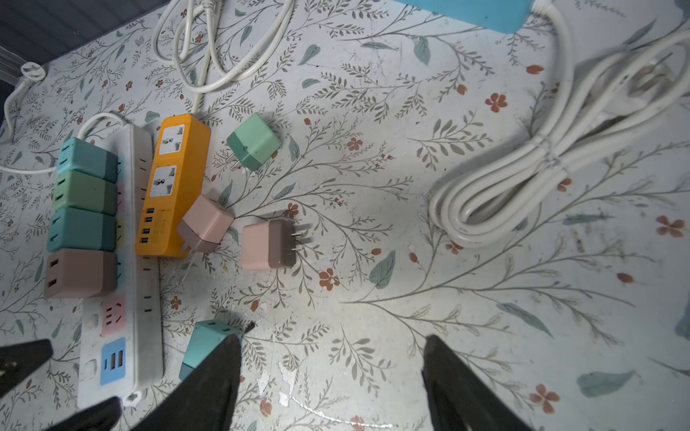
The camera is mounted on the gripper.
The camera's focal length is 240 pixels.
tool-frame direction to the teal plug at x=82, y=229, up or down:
down
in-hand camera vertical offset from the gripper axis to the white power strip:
down by 14.1 cm
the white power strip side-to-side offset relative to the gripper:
left by 21.0 cm
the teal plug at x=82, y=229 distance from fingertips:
30.9 cm
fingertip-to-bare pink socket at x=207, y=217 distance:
21.0 cm
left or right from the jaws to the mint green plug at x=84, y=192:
left
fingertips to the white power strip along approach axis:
8.7 cm
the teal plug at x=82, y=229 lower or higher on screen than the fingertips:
higher
